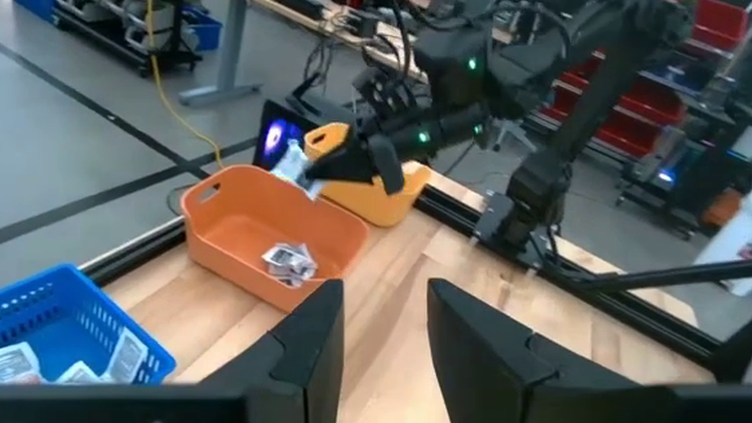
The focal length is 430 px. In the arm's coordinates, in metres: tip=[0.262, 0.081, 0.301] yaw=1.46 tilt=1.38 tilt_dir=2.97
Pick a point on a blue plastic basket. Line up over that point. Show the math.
Blue plastic basket: at (52, 311)
Spot straight below the gripper: below the image
Gap right in the image ≈ -0.205 m
Gap up in the image ≈ 0.210 m
Image right, in the arm's axes = (cos(yaw), sin(yaw)) = (cos(1.46), sin(1.46)) = (0.111, 0.994)
Image up, in the arm's axes = (-sin(yaw), cos(yaw)) = (-0.994, 0.111)
Move = gap right × image right + gap up × image up = -0.205 × (0.111, 0.994) + 0.210 × (-0.994, 0.111) = (-0.231, -0.180) m
Target = tip + move = (0.262, 0.081) + (-0.231, -0.180) = (0.031, -0.099) m
Distance to move = √((-0.231)² + (-0.180)²) = 0.293 m
Lined up to begin with (within 0.02 m)? 0.293 ≥ 0.02, so no
